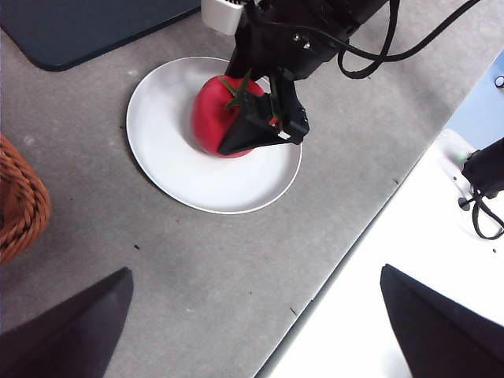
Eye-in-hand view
approach-axis distance from fingertips to the tomato: 22.5cm
end effector to the plate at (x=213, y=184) axial: 23.9cm
TCP to the wicker basket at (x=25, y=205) along tool axis: 12.0cm
the tomato sideways correction: left: 4.2cm
left or right from the gripper to the plate: left
Camera frame vertical offset sign from the gripper axis for the tomato: up
lateral gap from the fingertips to the wicker basket: left: 15.9cm
